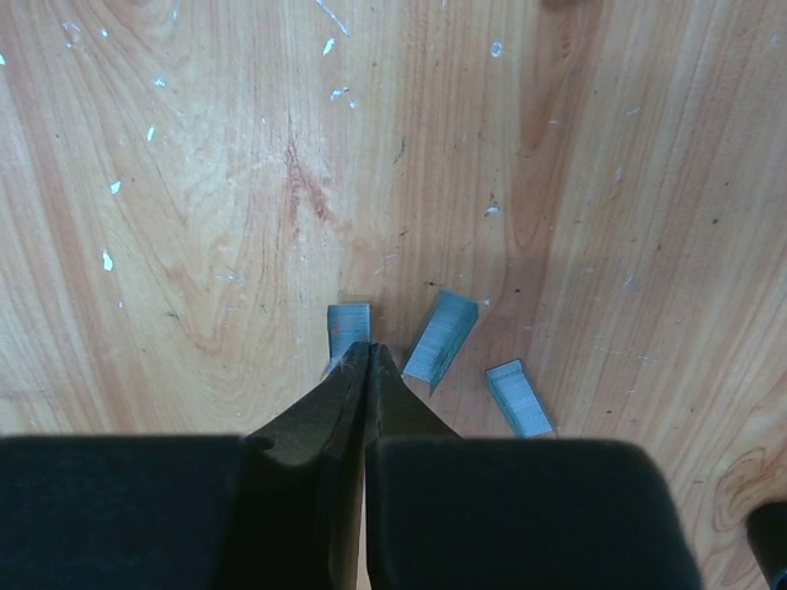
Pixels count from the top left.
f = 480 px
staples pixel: [348, 327]
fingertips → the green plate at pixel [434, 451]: No green plate in view.
